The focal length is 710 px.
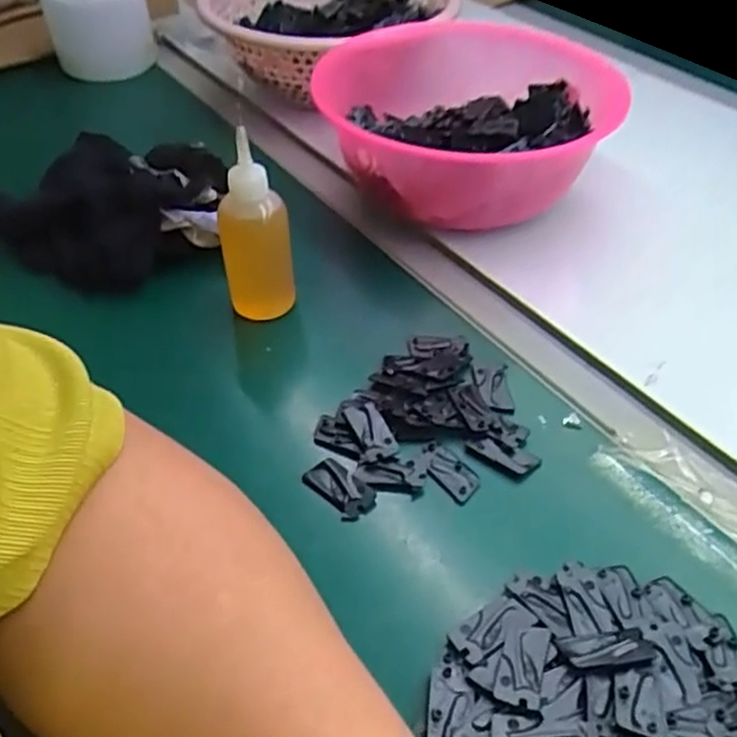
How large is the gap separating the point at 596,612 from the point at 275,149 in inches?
15.28

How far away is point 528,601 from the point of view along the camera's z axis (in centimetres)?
29.0

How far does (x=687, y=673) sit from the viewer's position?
26.5 cm

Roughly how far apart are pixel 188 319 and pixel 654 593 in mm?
287

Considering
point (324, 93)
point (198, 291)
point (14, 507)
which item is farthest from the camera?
point (324, 93)

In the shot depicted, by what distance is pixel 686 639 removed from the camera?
0.275 m

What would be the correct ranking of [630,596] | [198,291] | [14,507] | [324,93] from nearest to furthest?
[14,507] → [630,596] → [198,291] → [324,93]

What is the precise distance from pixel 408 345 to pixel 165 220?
168 mm

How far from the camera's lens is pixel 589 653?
0.270 meters

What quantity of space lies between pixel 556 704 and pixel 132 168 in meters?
0.371

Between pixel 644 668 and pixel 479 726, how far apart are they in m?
0.066

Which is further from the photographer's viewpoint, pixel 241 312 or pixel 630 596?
pixel 241 312

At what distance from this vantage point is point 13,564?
20.1 centimetres

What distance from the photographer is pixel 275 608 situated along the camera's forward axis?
0.721 ft

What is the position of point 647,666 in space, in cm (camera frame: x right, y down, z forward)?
(10.5, 11.1, 26.6)

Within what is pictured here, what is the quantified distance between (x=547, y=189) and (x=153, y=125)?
37.1cm

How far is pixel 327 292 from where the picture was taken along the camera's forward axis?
0.417 m

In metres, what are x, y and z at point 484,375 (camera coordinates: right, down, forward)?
(0.061, 0.004, 0.377)

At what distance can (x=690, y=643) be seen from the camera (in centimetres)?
27.4

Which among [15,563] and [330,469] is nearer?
[15,563]

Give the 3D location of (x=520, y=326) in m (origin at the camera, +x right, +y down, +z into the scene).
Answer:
(0.085, -0.024, 0.398)

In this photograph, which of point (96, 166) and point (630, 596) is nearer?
point (630, 596)

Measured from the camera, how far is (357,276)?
42.7 centimetres
